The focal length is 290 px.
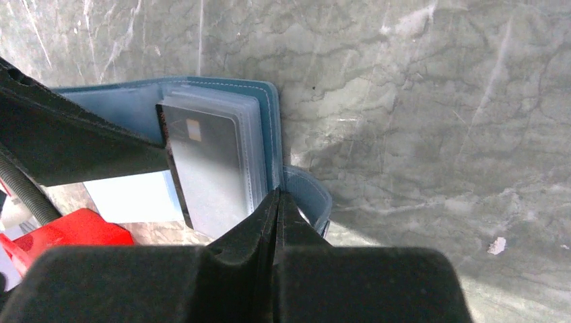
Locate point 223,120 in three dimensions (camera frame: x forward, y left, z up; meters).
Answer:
(0.133, 0.030, 0.018)

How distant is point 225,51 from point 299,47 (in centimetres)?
4.1

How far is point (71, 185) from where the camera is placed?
355 millimetres

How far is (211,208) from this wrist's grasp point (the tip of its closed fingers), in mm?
45

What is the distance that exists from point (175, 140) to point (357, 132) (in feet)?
0.32

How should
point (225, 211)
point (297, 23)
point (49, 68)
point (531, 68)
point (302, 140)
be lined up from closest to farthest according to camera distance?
point (531, 68), point (297, 23), point (302, 140), point (225, 211), point (49, 68)

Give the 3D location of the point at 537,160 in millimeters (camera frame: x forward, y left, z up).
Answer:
(88, -75, 0)

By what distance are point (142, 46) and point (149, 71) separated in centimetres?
1.4

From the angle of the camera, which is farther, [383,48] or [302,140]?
[302,140]

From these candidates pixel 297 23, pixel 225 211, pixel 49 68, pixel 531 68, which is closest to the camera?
pixel 531 68

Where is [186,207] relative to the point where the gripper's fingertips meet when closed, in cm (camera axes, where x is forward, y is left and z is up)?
(3.4, 6.0, -1.1)

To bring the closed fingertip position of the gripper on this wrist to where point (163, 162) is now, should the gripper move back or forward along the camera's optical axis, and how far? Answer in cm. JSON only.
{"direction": "forward", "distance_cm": 2.2}

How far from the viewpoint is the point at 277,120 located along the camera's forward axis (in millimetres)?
135

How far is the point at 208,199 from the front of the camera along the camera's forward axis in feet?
0.55

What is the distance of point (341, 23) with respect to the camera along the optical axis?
0.343 feet

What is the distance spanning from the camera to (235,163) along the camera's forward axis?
14.2cm

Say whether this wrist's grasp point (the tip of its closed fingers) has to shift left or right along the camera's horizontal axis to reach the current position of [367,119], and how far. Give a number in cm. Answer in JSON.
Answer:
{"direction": "right", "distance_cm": 3.5}

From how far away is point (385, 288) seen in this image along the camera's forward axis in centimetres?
3.0

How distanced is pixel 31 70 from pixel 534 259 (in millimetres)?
401

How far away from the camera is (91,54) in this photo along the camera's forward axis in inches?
8.22

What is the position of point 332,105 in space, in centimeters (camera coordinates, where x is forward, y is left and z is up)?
(11.9, -1.7, 2.2)

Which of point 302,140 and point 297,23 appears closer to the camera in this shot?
point 297,23

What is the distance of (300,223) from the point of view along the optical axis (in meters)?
0.10

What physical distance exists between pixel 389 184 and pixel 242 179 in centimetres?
6.9

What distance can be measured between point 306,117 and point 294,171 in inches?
1.13

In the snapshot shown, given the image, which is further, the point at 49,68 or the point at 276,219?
the point at 49,68

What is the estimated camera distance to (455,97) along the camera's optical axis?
0.09m
